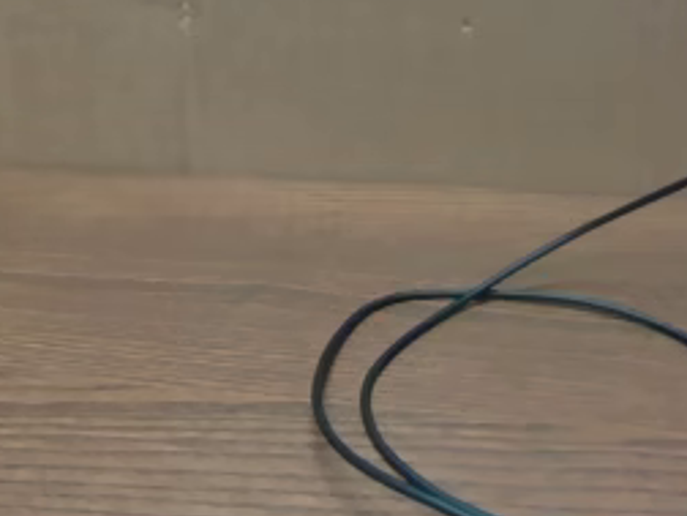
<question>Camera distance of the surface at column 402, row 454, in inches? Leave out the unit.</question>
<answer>15.3</answer>
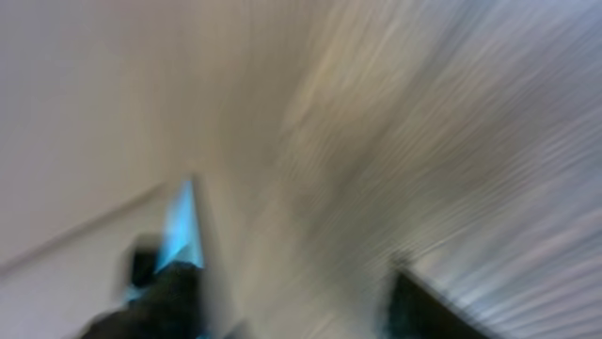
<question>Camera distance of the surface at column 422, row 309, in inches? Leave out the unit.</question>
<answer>2.9</answer>
